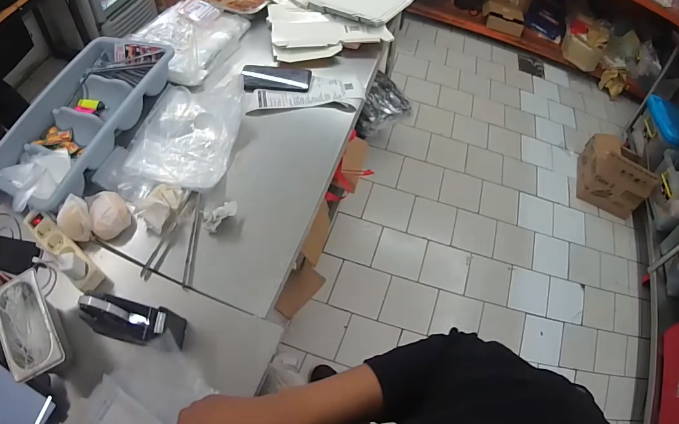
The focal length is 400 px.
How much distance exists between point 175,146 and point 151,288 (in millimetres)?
324

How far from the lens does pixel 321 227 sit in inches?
54.19

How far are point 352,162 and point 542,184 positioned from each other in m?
1.129

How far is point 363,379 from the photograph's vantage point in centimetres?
34.1

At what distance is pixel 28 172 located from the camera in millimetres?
634

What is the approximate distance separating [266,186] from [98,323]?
0.412 metres

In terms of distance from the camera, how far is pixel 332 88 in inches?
35.34

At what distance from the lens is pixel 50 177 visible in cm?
63.5

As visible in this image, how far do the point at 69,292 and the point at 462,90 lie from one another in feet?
7.274

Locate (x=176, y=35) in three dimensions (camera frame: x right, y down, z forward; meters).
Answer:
(-0.451, -0.492, 0.967)

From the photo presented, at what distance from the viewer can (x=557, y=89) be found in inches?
92.13

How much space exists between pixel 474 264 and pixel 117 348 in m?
1.424

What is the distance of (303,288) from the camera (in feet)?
4.558

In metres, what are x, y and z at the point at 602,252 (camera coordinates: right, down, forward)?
(1.326, 0.246, 1.680)

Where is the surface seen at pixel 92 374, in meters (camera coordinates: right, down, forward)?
(-0.413, 0.303, 0.554)

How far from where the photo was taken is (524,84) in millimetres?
2346

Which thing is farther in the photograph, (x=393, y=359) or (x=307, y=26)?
(x=307, y=26)

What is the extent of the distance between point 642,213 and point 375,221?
1.500m

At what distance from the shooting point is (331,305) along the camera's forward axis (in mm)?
1510
